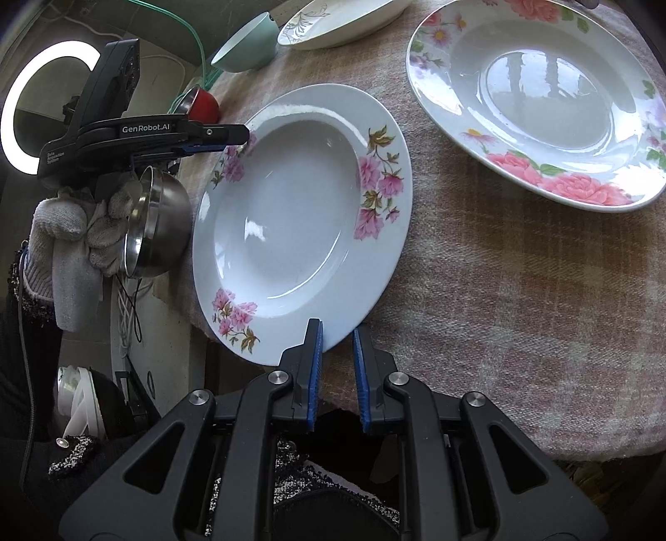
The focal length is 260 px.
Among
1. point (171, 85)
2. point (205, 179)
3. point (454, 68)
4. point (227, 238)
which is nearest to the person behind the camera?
point (454, 68)

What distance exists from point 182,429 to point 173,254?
25.5cm

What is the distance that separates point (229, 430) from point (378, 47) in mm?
276

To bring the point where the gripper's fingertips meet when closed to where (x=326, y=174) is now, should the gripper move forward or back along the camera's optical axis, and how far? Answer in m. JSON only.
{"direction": "forward", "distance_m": 0.031}

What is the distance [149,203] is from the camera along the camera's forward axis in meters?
0.210

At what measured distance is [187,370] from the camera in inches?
12.12

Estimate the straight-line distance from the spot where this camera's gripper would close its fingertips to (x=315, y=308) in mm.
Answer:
19

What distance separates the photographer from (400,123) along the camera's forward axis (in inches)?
5.84

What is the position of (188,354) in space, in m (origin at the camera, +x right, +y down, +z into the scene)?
(-0.208, 0.131, 0.307)

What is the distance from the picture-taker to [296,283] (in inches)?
6.46

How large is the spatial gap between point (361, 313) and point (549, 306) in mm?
96

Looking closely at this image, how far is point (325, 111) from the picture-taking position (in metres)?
0.151

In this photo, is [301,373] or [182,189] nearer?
[301,373]

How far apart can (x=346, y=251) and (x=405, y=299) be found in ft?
0.135

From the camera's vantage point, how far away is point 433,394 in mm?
74

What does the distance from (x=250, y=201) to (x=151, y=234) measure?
0.402ft

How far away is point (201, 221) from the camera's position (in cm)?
21.3

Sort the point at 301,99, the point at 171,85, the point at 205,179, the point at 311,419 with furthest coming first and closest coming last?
1. the point at 171,85
2. the point at 205,179
3. the point at 301,99
4. the point at 311,419

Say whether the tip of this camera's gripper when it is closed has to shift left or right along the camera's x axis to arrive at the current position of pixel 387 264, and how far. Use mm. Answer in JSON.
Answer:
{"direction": "right", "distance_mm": 23}

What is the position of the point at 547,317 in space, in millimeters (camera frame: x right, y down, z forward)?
(104, 27, 91)

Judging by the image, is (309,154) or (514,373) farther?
(309,154)

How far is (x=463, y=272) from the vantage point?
0.386 ft

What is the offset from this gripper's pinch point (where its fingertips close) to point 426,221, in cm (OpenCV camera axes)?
(5.0, -5.9, 0.4)

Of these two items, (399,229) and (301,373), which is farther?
(399,229)

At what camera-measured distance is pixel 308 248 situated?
0.164m

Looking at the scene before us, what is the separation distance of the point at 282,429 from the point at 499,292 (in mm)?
112

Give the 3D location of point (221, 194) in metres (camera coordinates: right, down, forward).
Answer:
(-0.102, -0.061, 0.210)
